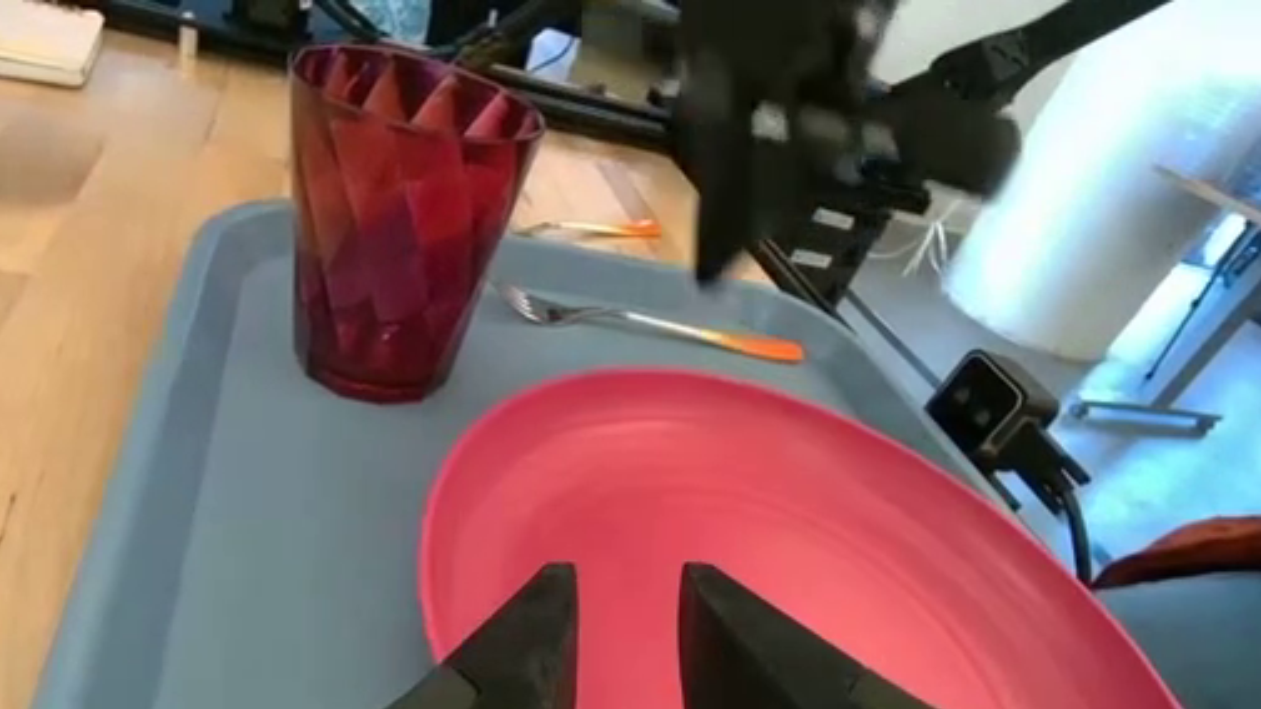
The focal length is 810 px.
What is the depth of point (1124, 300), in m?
3.068
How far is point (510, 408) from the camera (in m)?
0.290
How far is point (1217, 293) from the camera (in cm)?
305.8
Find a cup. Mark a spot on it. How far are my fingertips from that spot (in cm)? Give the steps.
Where the fingertips would meet: pixel (624, 598), depth ≈ 11.0 cm
Cup: pixel (418, 138), depth ≈ 25.7 cm
Ahead = object depth − fingertip depth = 25.7 − 11.0 = 14.7 cm
Right of the fingertips ≈ -5.2 cm
Down from the fingertips ≈ -12.1 cm
Total distance = √(ahead² + right² + down²) = √(14.7² + (-5.2)² + (-12.1)²) = 19.7 cm
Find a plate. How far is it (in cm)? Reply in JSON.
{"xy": [632, 473], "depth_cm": 32.6}
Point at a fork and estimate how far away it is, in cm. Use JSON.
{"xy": [538, 310], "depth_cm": 43.1}
